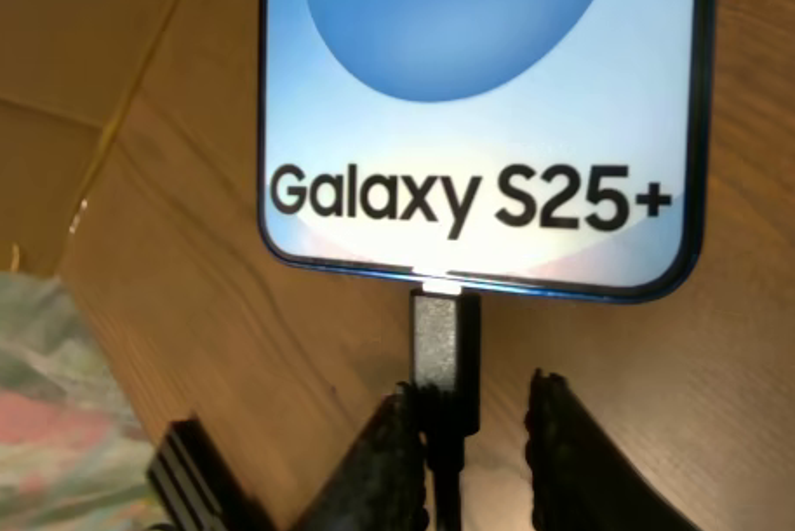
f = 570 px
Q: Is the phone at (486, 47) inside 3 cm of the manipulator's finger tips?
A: nope
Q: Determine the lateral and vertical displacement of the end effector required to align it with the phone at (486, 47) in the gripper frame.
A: 0.4 cm right, 6.1 cm up
